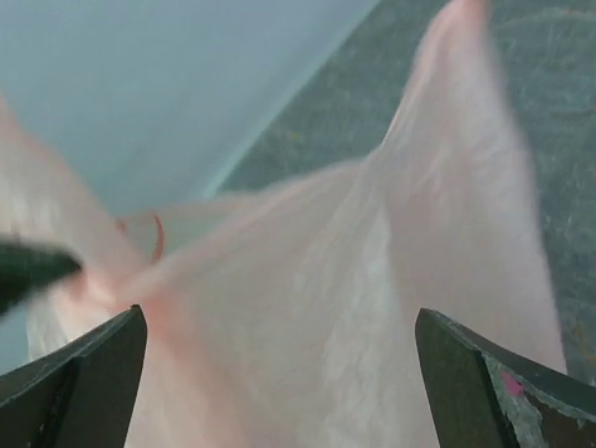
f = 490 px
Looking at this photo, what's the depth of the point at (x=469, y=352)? Around 10.7 centimetres
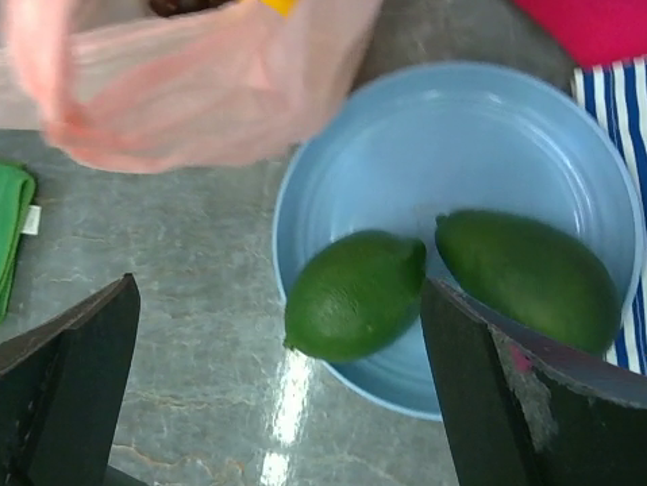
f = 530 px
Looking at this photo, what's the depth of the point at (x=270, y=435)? Around 35.2 centimetres
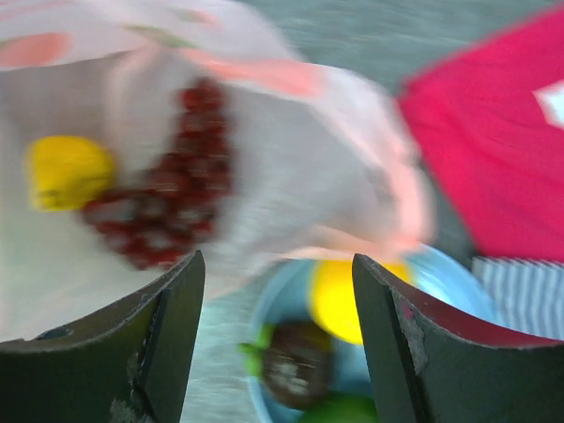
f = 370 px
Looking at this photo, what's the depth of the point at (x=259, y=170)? Around 33.0 centimetres
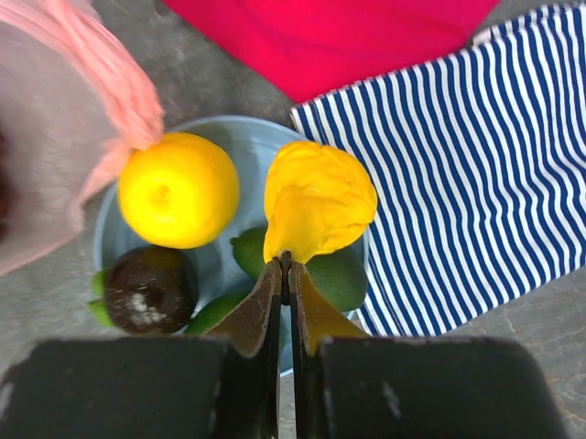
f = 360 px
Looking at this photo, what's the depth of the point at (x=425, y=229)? Around 28.0 centimetres
